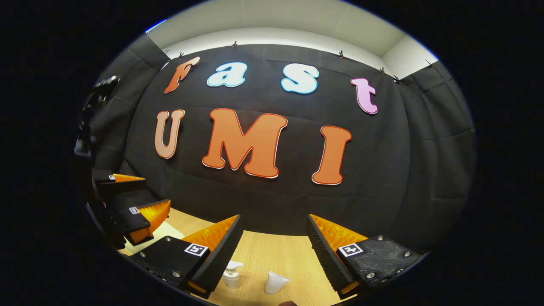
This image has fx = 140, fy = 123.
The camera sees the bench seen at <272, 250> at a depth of 18.2 inches.
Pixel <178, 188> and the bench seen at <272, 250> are 23.0 inches apart.
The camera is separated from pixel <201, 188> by 22.8 inches.
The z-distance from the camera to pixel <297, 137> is 22.6 inches.
